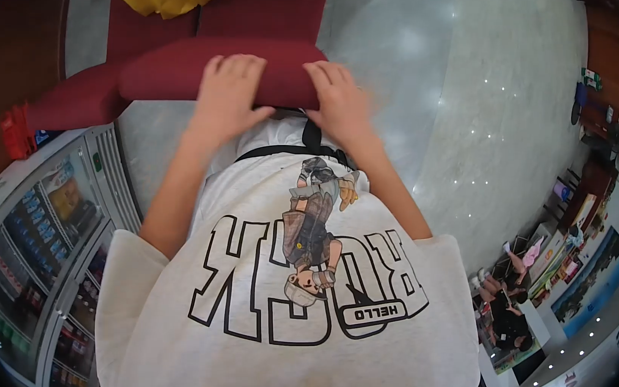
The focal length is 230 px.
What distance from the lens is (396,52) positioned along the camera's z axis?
1150 mm

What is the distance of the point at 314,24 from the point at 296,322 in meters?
0.869

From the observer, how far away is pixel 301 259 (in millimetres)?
204

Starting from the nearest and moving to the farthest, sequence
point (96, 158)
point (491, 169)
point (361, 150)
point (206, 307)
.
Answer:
point (206, 307)
point (361, 150)
point (96, 158)
point (491, 169)

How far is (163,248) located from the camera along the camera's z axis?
0.928 ft

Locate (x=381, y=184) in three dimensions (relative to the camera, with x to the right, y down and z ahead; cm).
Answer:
(11.0, -1.3, 34.6)

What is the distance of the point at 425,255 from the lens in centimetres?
27.1

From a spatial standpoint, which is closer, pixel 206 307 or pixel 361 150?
pixel 206 307

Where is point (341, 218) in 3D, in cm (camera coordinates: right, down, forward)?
(3.6, 2.8, 26.4)

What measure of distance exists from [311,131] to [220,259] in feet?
0.868

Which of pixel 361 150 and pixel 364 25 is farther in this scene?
pixel 364 25

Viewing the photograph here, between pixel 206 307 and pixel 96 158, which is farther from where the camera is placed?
pixel 96 158

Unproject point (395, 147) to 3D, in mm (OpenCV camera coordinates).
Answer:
(613, -324, 1563)

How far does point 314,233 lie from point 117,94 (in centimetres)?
43.0

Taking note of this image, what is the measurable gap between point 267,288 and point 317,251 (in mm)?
63

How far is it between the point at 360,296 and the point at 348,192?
124 mm

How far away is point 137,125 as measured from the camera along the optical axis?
3.978 ft

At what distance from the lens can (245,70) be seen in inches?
11.52

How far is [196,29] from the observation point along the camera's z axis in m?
0.652

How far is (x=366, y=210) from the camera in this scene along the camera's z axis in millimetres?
297

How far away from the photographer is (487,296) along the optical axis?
2750mm

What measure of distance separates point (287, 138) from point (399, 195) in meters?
0.204

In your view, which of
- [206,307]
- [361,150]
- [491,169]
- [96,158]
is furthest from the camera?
[491,169]
